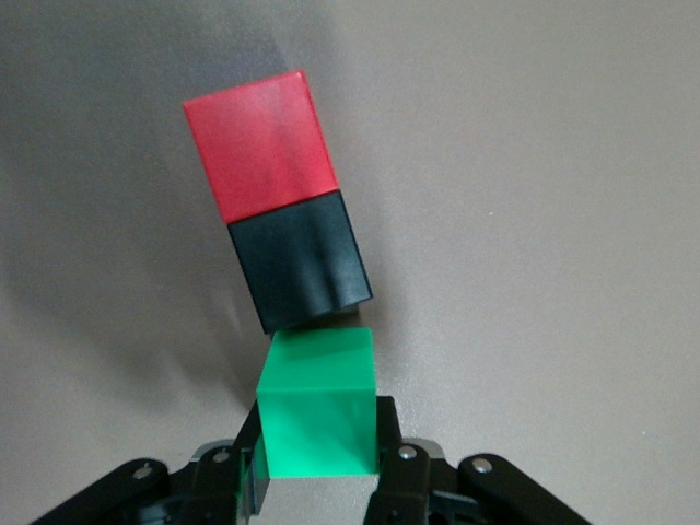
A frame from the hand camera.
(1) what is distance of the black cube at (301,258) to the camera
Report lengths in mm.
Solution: 119 millimeters.
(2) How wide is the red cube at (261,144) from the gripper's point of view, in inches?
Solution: 1.3 inches.
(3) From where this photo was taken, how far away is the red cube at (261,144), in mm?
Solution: 114 millimeters.
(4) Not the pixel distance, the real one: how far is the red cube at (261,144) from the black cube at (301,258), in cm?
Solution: 3.3 centimeters.
